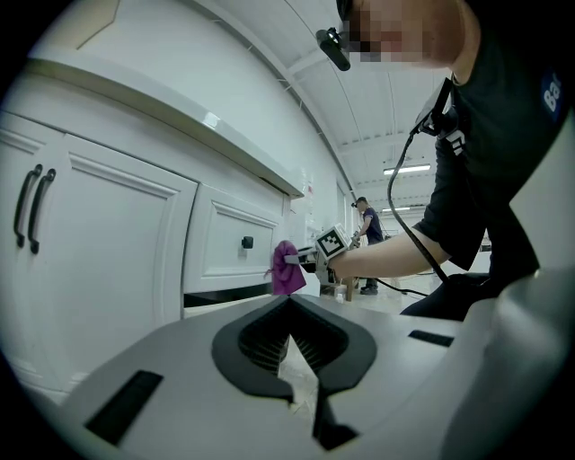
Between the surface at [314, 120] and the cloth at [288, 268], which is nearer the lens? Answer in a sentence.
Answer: Between the surface at [314, 120] and the cloth at [288, 268], the nearer to the camera turns out to be the cloth at [288, 268].
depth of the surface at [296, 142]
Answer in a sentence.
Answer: Along the camera's viewing axis, the surface at [296, 142] is 1.57m out.
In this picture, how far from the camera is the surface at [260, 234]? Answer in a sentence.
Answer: Seen from the camera, the surface at [260, 234] lies at a depth of 0.39m.
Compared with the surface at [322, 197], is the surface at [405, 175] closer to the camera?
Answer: No.
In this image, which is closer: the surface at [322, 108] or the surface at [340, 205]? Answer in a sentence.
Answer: Between the surface at [340, 205] and the surface at [322, 108], the nearer to the camera turns out to be the surface at [322, 108].
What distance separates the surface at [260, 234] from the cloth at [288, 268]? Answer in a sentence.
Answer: The 3D distance between the surface at [260, 234] and the cloth at [288, 268] comes to 0.13m.
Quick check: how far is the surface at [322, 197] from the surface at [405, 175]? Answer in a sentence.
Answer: The direct distance between the surface at [322, 197] and the surface at [405, 175] works out to 3.14m.
